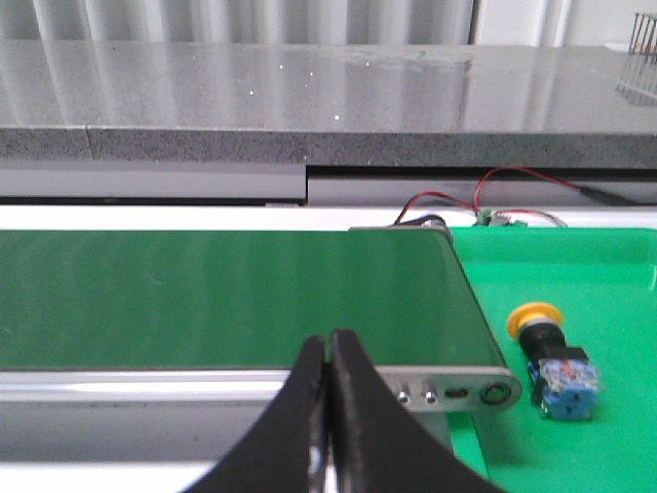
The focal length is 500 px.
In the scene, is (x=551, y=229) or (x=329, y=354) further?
(x=551, y=229)

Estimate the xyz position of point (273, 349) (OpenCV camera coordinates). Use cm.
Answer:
(-2.8, 6.2, 27.4)

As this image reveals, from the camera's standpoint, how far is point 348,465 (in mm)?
74

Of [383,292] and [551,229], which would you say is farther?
[551,229]

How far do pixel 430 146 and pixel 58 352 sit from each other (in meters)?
0.397

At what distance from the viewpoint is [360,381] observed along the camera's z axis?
89mm

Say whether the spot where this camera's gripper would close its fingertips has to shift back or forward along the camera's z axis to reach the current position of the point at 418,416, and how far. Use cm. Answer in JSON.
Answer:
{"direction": "forward", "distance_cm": 15.2}

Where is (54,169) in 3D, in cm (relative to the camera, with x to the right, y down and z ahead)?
(-29.6, -7.1, 55.8)

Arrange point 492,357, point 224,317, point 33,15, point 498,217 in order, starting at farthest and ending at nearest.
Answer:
point 33,15 → point 498,217 → point 224,317 → point 492,357

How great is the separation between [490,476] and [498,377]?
6.5 centimetres

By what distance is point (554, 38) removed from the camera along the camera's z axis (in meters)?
1.072

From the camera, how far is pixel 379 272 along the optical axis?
0.341m

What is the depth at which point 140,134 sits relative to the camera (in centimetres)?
53.0

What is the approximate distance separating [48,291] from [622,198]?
1.918ft

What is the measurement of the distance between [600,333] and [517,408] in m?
0.115

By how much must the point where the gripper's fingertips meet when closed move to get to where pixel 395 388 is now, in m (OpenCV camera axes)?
(0.033, 0.047, 0.143)

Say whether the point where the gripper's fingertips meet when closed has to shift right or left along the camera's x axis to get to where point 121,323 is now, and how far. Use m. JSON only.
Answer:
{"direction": "left", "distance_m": 0.121}

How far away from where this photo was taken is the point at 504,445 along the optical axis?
0.299m

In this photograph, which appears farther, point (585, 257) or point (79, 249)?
point (585, 257)

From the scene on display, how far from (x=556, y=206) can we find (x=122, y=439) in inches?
19.93

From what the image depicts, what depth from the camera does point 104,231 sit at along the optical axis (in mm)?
386

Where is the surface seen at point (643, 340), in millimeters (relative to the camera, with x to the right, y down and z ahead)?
(239, 80, 383)

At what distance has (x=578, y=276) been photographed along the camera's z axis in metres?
0.457

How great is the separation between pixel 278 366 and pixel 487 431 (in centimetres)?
13.9

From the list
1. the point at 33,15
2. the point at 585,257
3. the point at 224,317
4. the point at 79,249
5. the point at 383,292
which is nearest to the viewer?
the point at 224,317

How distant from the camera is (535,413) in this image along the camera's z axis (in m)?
0.320

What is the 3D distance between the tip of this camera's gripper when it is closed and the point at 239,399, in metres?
0.162
